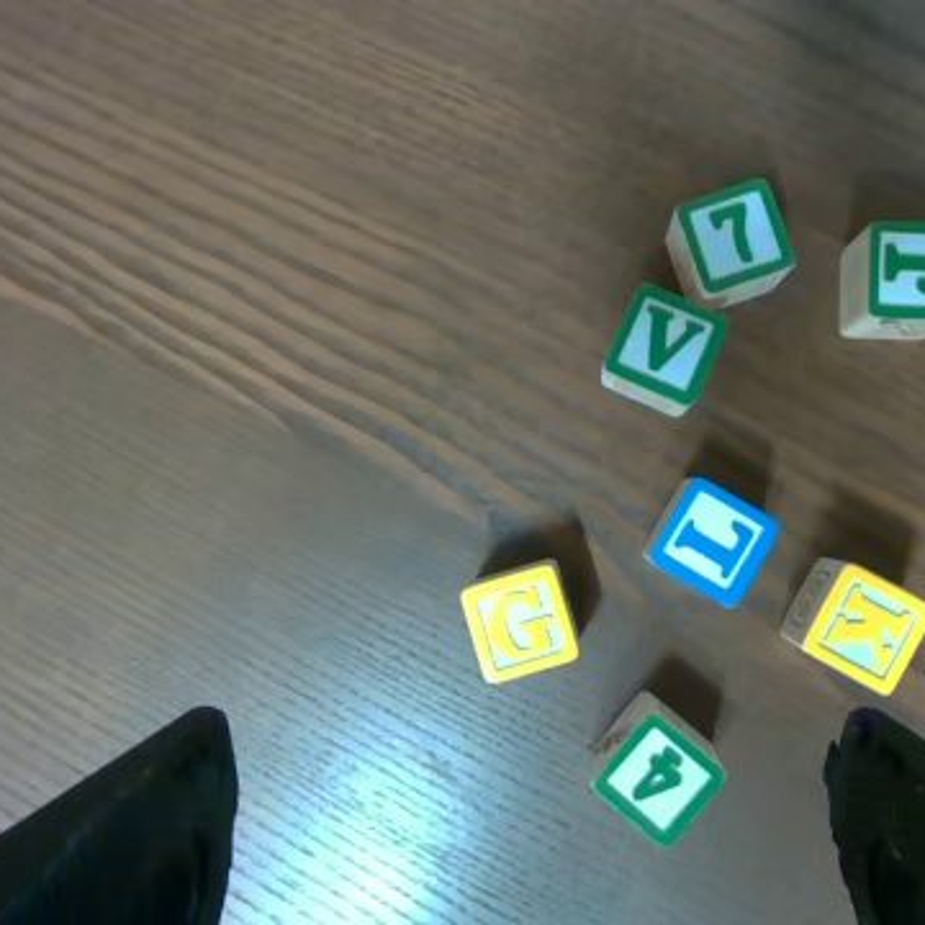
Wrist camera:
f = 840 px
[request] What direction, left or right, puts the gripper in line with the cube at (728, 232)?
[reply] right
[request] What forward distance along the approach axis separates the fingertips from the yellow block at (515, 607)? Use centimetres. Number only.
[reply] 13.8
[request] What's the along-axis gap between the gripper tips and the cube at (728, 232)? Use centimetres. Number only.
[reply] 19.1
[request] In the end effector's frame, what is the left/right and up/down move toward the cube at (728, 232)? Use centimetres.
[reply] right by 6.3 / up by 2.3
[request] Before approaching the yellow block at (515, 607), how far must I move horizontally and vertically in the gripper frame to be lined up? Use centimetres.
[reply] left by 0.2 / down by 7.9
